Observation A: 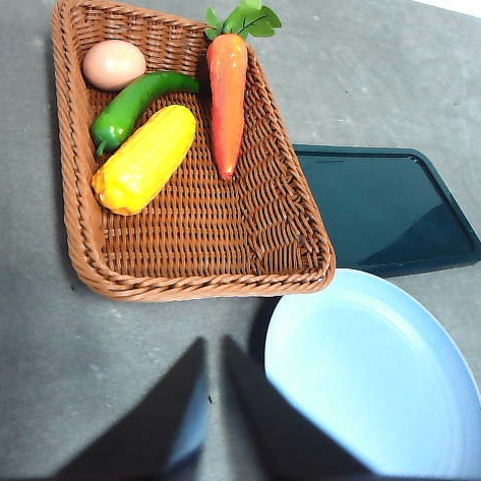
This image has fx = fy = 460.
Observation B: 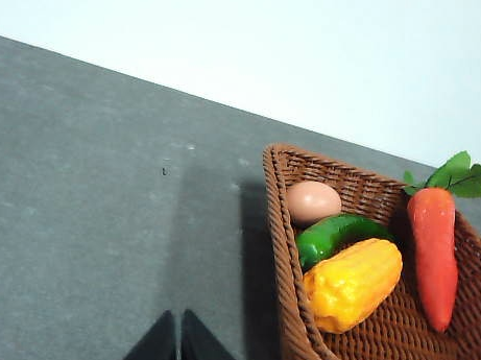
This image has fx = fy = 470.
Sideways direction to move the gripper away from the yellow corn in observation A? right
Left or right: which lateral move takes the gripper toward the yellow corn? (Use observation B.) right
